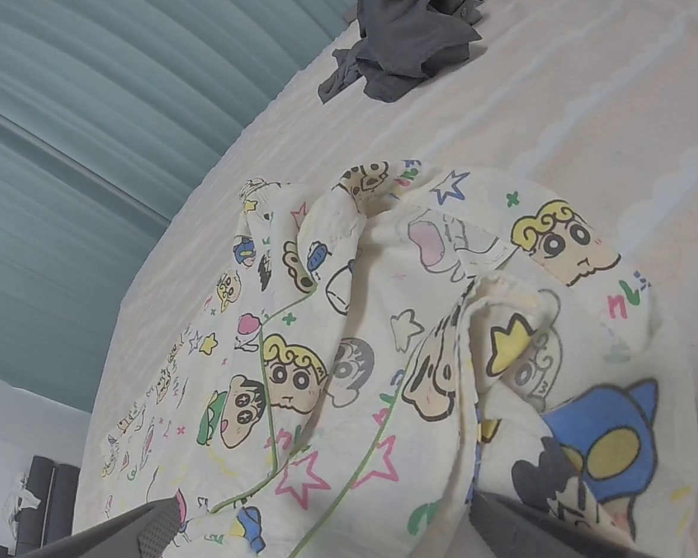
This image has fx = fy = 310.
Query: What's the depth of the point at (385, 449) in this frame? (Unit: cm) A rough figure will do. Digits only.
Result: 10
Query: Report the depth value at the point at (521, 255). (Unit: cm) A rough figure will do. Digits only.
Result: 13
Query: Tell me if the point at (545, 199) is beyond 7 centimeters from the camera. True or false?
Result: true
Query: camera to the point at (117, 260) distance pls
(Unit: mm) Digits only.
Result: 1384
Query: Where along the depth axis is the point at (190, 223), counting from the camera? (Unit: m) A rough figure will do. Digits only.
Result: 0.78
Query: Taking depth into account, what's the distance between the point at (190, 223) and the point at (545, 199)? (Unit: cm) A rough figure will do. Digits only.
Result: 84
